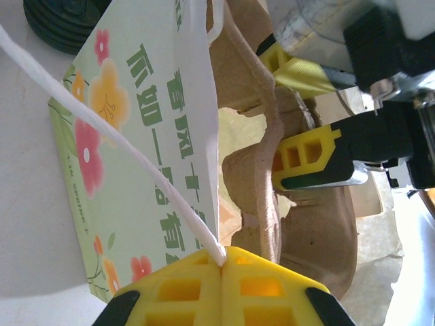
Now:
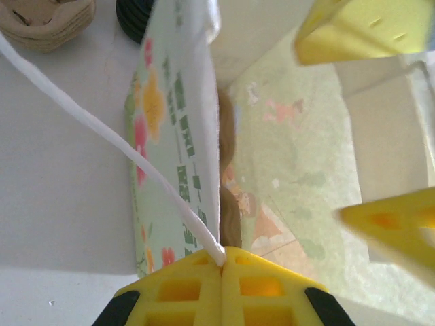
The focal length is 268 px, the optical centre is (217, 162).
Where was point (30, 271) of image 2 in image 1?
out of view
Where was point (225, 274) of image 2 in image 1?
on the gripper
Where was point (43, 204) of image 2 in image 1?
out of view
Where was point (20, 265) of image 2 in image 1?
out of view
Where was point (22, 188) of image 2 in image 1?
out of view
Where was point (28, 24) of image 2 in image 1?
out of view
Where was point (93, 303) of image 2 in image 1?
out of view
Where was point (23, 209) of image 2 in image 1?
out of view
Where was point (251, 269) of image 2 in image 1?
on the gripper
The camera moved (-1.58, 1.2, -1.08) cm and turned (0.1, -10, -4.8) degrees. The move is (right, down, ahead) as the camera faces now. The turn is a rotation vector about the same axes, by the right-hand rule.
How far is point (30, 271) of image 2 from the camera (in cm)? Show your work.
In image 1: out of view, so can't triangulate
Depth by eye ≈ 27.1 cm
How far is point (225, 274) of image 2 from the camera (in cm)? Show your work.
In image 1: it moves with the camera, so can't triangulate
Depth by eye ≈ 7.1 cm
